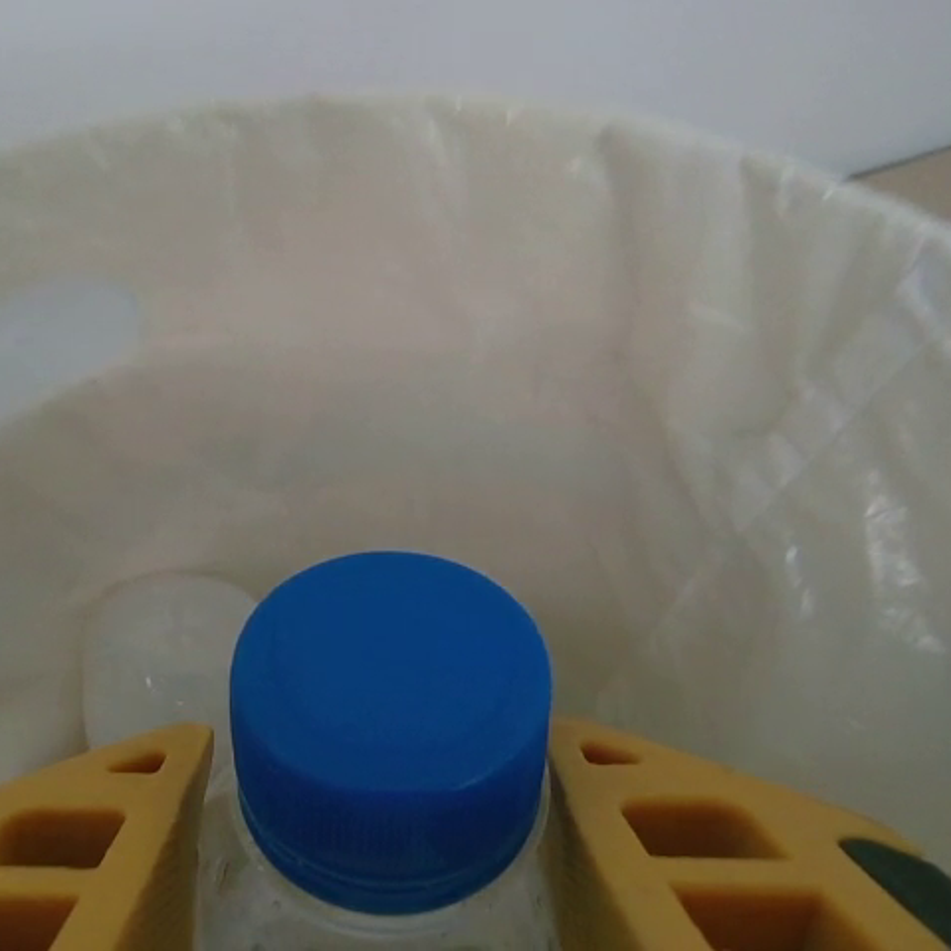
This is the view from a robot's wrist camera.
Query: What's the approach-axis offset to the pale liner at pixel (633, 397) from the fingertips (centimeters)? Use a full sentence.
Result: The fingertips would draw level with the pale liner at pixel (633, 397) after a forward move of 8.5 cm.
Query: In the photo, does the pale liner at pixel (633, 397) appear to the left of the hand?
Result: No
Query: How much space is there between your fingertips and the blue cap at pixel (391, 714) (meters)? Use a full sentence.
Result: The blue cap at pixel (391, 714) sits 0.027 m from the gripper's fingertips.
